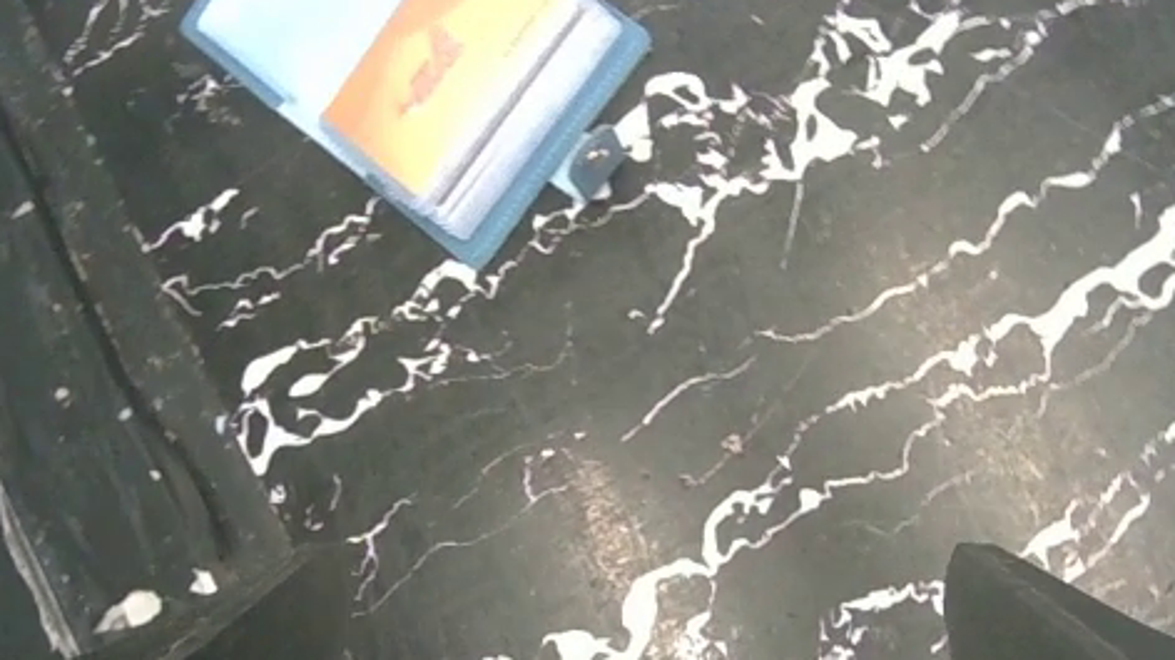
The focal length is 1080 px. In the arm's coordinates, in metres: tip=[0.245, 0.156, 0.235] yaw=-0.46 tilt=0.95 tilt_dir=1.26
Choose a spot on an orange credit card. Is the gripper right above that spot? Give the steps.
Orange credit card: pixel (476, 23)
Spot straight below the gripper: (772, 523)
Error right in the picture ~ -0.099 m
Error up in the picture ~ 0.172 m
Picture right, in the arm's axes = (cos(yaw), sin(yaw)) = (cos(-0.46), sin(-0.46)) = (0.896, -0.444)
Picture up, in the arm's axes = (-sin(yaw), cos(yaw)) = (0.444, 0.896)
Move = error right * picture right + error up * picture up = -0.099 * (0.896, -0.444) + 0.172 * (0.444, 0.896) = (-0.012, 0.198) m
Target = tip + move = (0.245, 0.156) + (-0.012, 0.198) = (0.233, 0.354) m
Length of the move = sqrt((-0.012)**2 + 0.198**2) = 0.198 m
Lined up (within 0.02 m)? 0.198 >= 0.02, so no
